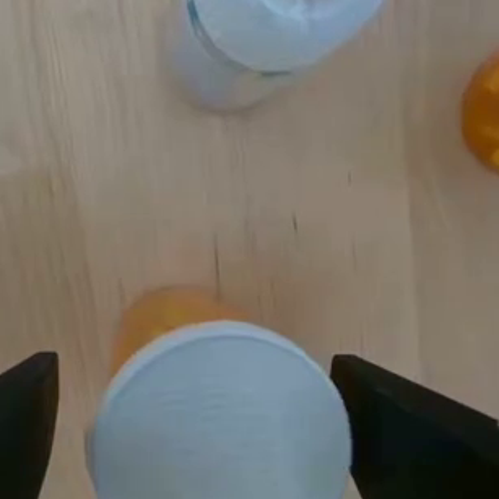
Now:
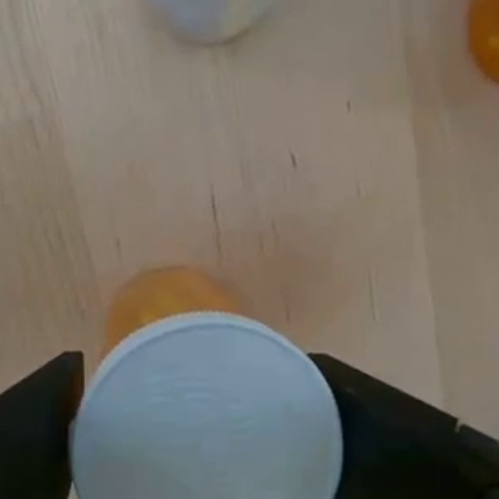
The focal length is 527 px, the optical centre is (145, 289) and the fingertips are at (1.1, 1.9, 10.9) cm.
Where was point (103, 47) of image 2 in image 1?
[122, 110]
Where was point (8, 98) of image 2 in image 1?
[27, 150]
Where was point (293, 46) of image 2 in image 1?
[300, 121]
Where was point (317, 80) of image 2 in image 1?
[321, 152]
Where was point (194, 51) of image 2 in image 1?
[207, 119]
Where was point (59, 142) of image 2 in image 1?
[72, 192]
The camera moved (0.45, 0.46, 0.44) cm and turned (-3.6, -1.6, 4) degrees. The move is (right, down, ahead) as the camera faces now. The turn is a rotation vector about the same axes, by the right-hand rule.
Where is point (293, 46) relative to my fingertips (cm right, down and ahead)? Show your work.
Match in image 1: (300, 121)
Lens distortion: small
Corrected for the turn = (300, 121) rotated by (3.6, 1.6, -4) degrees = (306, 71)
Disparity in y = 71 - 46 = 25 px
Pixels from centre = 71 - 289 = -218 px
Depth = (focal length * move down - pixels from centre * move ahead) / disparity = (527 * 0.46 - (-218) * 0.44) / 25 = (242.42 - (-95.92)) / 25 = 338.34 / 25 = 13.5 cm
Right of the camera = (x - centre x) * depth / focal length = (293 - 145) * 13.5 / 527 = 3.8 cm
Down from the camera = (y - centre y) * depth / focal length = (46 - 289) * 13.5 / 527 = -6.2 cm
Offset = (right, down, depth) - fingertips = (3.8, -6.2, 13.5) - (1.1, 1.9, 10.9) = (2.7, -8.1, 2.6) cm
Would the fingertips close on that exact spot? no
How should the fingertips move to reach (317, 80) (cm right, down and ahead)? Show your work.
Match in image 1: (321, 152)
Lens distortion: small
Corrected for the turn = (321, 152) rotated by (3.6, 1.6, -4) degrees = (330, 102)
Disparity in y = 102 - 80 = 22 px
Pixels from centre = 102 - 289 = -187 px
Depth = (focal length * move down - pixels from centre * move ahead) / disparity = (527 * 0.46 - (-187) * 0.44) / 22 = (242.42 - (-82.28)) / 22 = 324.7 / 22 = 14.8 cm
Right of the camera = (x - centre x) * depth / focal length = (317 - 145) * 14.8 / 527 = 4.8 cm
Down from the camera = (y - centre y) * depth / focal length = (80 - 289) * 14.8 / 527 = -5.9 cm
Offset = (right, down, depth) - fingertips = (4.8, -5.9, 14.8) - (1.1, 1.9, 10.9) = (3.7, -7.8, 3.9) cm
Would the fingertips close on that exact spot? no
